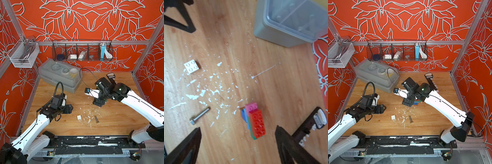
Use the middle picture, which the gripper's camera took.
<question>What direction, left or right, puts the gripper in line with the white brick seen at (x=192, y=66)? Format: JSON</question>
<answer>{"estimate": "left"}</answer>
<question>The red lego brick seen at (x=255, y=122): nearer than 310 mm to the end effector's fingertips? Format: JSON</question>
<answer>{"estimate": true}</answer>
<question>Say the depth of the white brick seen at (x=192, y=66). [mm] No need to be exact. Format: JSON</question>
<answer>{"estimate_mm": 294}</answer>
